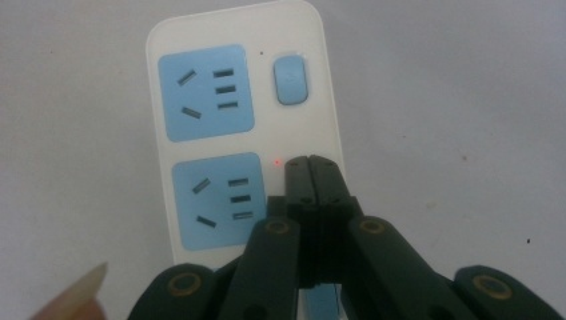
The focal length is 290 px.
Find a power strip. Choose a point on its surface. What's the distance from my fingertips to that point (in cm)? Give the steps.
Where the fingertips would meet: pixel (305, 176), depth ≈ 11.2 cm
Power strip: pixel (242, 99), depth ≈ 10.9 cm
Ahead = object depth - fingertip depth = 10.9 - 11.2 = -0.3 cm
Right of the fingertips ≈ -2.4 cm
Down from the fingertips ≈ -2.9 cm
Total distance = sqrt(ahead^2 + right^2 + down^2) = sqrt((-0.3)^2 + (-2.4)^2 + (-2.9)^2) = 3.8 cm
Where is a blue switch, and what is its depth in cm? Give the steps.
Pixel: (290, 63)
Edge pixels: (287, 56), (294, 104)
Size in pixels = sqrt((294 - 287)^2 + (104 - 56)^2) = 49 px
True size ≈ 1.8 cm
Distance = focal length * true size / size in pixels = 290 * 1.8 / 49 = 10.7 cm
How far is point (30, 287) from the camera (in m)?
0.141
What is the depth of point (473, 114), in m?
0.135
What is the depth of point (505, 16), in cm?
13.5
